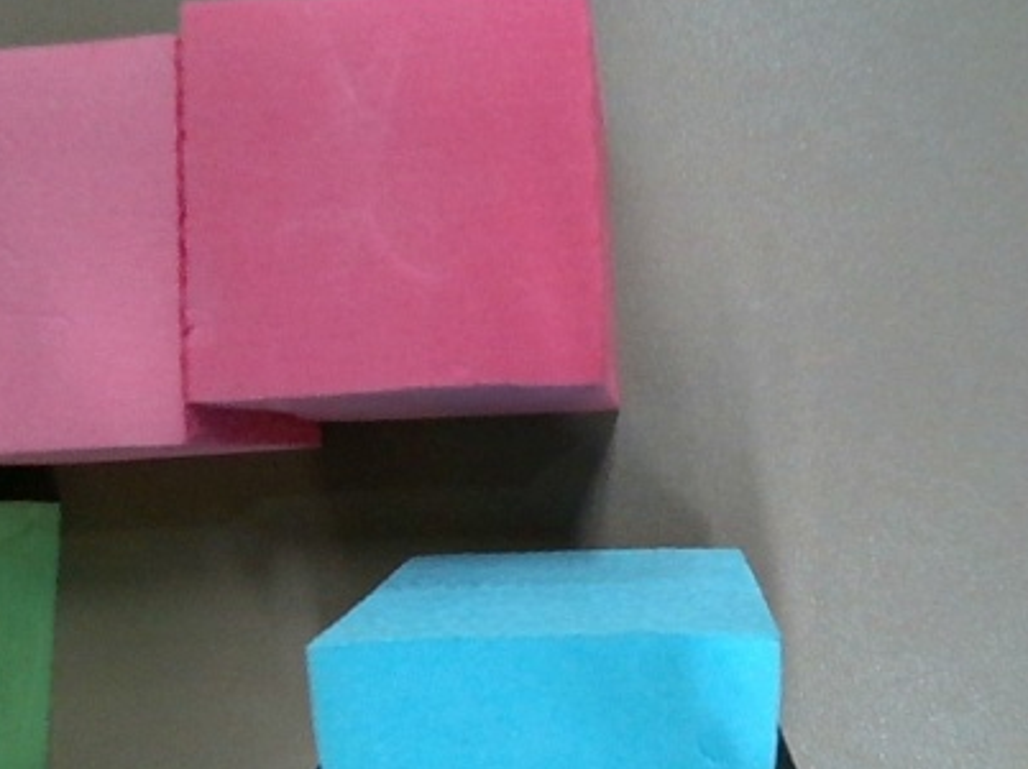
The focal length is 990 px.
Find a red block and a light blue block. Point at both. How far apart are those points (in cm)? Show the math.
Red block: at (397, 231), depth ~ 14.0 cm
Light blue block: at (543, 729), depth ~ 11.6 cm
Offset in the image plane ~ 6.6 cm
Depth offset = 14.0 - 11.6 = 2.4 cm
Straight-line distance = sqrt(offset in the image plane**2 + depth offset**2) = sqrt(6.6**2 + 2.4**2) = 7.0 cm
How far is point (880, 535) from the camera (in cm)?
19.5
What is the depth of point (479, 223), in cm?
13.9
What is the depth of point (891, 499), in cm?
19.5
